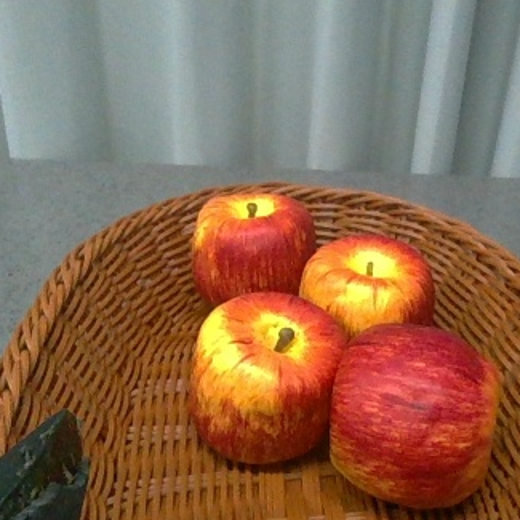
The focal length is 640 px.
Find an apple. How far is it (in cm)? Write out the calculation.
Position in the image: (416, 394)
Edges: (399, 502), (426, 327)
Apparent size = sqrt((426 - 399)**2 + (502 - 327)**2) = 177 px
Physical size ~ 6.7 cm
Depth = focal length * physical size / apparent size = 640 * 6.7 / 177 = 24.2 cm
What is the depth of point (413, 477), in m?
0.23
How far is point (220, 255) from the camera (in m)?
0.33
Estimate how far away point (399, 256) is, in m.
0.31
